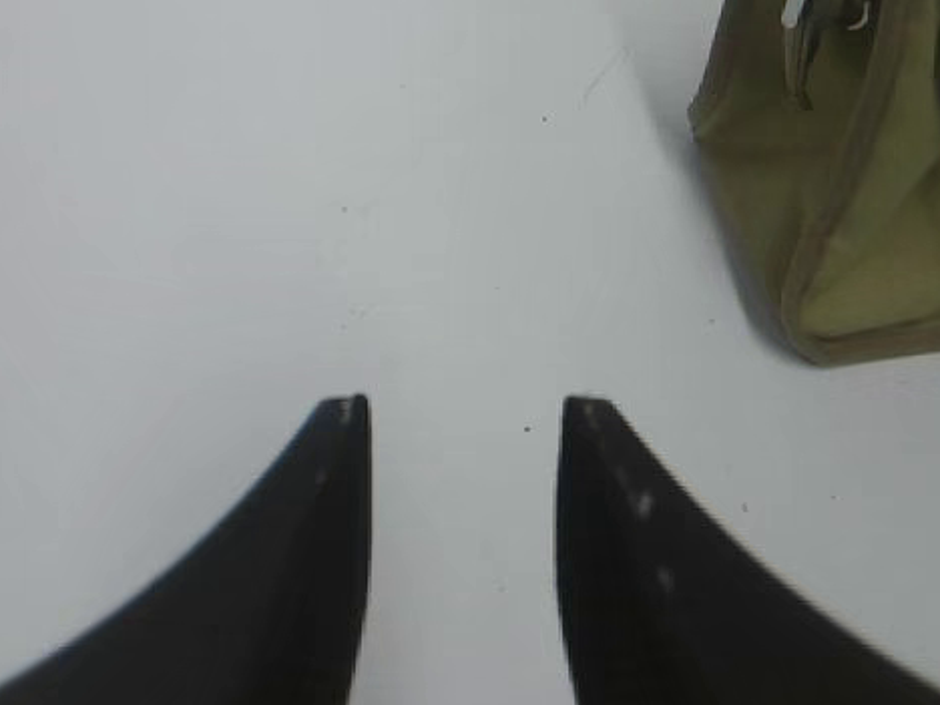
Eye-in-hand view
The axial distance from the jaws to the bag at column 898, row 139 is 0.261 meters.
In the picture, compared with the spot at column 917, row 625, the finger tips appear higher.
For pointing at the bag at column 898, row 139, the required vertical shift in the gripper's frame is down.
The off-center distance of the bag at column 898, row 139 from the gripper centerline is 0.166 meters right.
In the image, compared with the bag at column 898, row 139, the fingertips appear lower.
